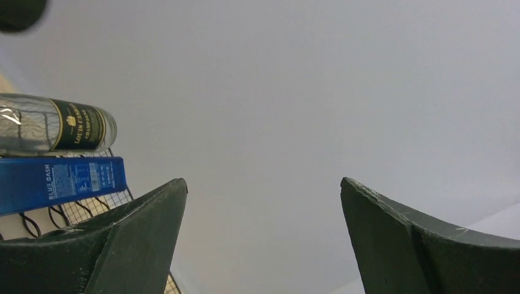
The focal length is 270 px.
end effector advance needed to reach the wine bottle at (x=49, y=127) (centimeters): 18.2
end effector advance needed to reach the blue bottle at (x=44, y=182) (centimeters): 10.5
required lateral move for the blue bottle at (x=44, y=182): left
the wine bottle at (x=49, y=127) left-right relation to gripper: left
